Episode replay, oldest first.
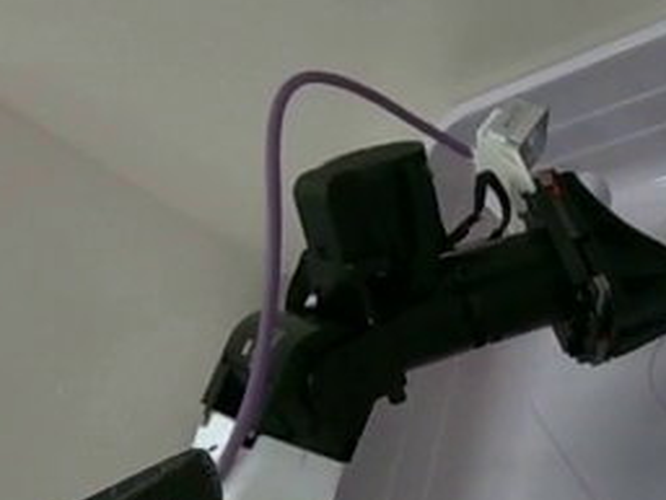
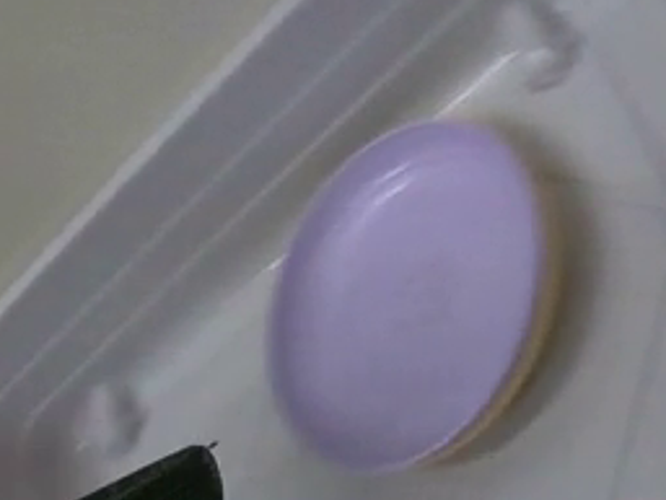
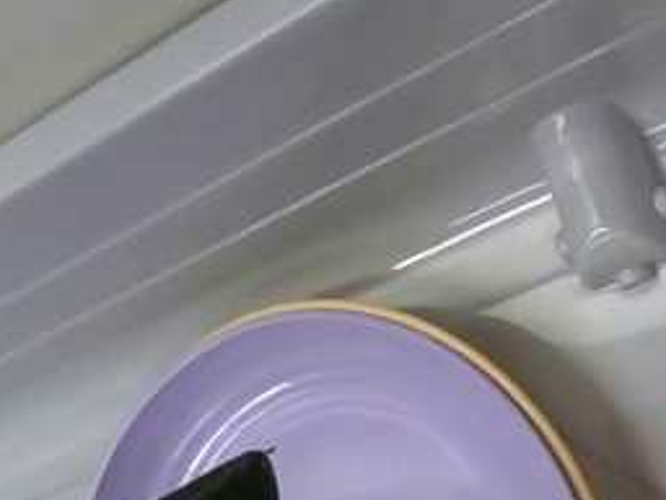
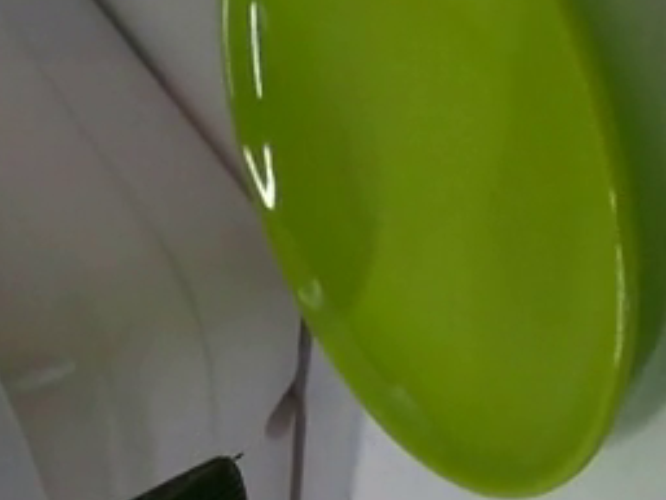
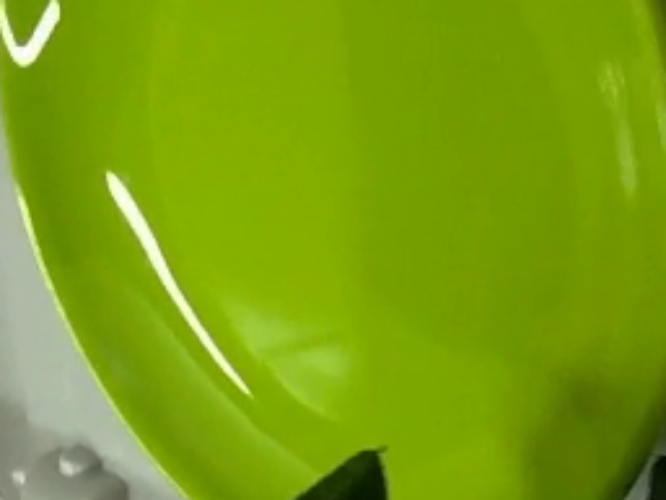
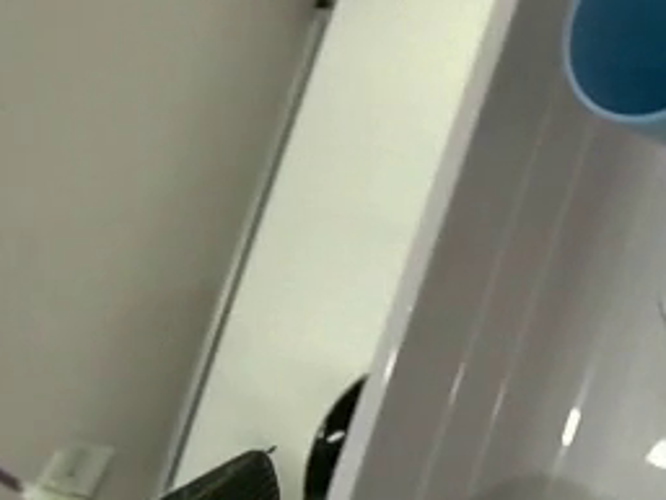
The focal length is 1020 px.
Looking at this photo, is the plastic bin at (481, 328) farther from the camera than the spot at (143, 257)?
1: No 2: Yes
1
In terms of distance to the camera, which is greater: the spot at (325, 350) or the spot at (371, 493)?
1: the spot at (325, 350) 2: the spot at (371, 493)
1
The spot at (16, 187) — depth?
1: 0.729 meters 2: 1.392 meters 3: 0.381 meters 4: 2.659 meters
1
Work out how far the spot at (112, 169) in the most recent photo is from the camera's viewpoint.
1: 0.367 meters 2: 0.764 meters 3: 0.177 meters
2
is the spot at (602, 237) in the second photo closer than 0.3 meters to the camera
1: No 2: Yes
1
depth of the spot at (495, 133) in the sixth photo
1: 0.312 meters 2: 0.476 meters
2
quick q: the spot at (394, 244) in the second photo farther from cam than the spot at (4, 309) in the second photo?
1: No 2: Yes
1
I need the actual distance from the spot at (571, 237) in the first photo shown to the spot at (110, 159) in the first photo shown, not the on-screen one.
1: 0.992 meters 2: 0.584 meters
2
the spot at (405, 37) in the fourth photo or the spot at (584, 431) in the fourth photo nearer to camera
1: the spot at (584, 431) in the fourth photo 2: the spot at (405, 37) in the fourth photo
1
